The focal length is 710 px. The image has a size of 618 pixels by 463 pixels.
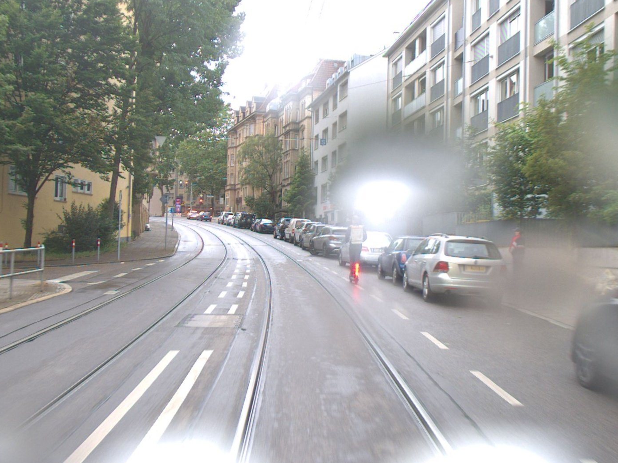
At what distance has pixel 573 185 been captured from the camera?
19779 mm

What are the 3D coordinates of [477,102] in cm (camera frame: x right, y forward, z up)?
(959, 4047, 702)

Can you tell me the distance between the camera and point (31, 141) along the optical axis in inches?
1162

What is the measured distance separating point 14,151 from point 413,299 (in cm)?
1891

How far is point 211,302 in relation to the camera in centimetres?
1466

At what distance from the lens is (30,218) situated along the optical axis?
33.5m

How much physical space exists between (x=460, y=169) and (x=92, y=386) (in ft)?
99.7

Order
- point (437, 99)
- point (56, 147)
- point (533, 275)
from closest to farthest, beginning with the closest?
point (533, 275) → point (56, 147) → point (437, 99)

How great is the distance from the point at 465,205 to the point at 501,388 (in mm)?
28449

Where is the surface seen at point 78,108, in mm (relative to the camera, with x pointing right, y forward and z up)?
(-10715, 33312, 5439)

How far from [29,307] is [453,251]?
857cm

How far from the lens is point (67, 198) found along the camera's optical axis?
130ft

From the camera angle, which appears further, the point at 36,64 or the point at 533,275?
the point at 36,64

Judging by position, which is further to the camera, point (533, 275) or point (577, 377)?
point (533, 275)

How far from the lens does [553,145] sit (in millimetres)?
19629

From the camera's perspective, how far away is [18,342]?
9386 mm

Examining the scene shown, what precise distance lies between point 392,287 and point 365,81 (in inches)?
1928

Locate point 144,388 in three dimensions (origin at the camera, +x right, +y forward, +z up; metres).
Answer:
(-1.55, 6.81, -1.41)

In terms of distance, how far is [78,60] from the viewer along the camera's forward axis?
3321 cm

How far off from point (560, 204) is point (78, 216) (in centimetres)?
2359

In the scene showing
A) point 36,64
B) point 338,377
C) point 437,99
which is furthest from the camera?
point 437,99

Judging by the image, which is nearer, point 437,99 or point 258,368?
point 258,368

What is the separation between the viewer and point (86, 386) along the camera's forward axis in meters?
6.84
